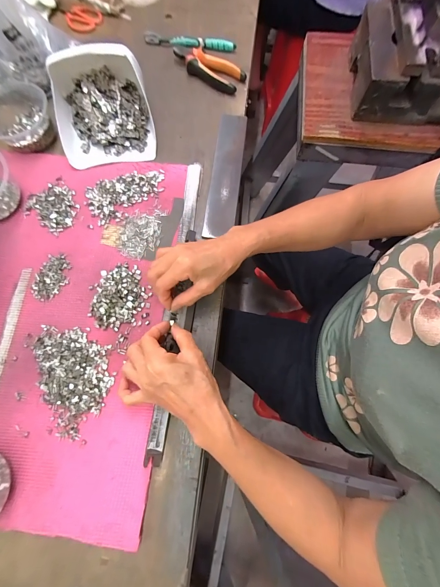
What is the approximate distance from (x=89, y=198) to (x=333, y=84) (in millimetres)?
546

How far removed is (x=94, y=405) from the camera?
340 millimetres

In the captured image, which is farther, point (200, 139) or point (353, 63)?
point (353, 63)

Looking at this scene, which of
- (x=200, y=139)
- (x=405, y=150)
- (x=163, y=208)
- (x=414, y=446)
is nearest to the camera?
(x=414, y=446)

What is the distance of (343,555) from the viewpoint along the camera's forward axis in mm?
258

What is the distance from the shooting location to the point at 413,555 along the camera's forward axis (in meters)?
0.199

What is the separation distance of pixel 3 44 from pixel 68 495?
0.659m

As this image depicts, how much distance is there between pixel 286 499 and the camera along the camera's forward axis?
26.9 centimetres

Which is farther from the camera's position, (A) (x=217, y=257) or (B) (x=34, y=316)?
(B) (x=34, y=316)

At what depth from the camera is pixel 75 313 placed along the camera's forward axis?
375 mm

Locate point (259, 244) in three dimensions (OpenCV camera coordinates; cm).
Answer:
(5.1, -6.5, 33.6)

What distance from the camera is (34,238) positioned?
406mm

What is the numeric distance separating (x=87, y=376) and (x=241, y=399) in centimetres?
77.0

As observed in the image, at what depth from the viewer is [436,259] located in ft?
0.826

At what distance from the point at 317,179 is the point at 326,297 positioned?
0.284 m

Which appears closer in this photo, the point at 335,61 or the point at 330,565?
the point at 330,565

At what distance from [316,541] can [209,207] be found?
1.401 ft

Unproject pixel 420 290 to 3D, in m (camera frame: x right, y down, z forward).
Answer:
(0.201, -0.004, 0.261)

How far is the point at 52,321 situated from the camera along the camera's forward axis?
0.371m

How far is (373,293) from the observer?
1.057ft

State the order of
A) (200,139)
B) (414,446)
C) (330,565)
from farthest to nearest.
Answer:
(200,139) > (330,565) > (414,446)

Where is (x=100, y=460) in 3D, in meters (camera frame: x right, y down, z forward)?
(-0.147, 0.204, 0.326)

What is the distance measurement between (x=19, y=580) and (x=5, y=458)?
13.1cm
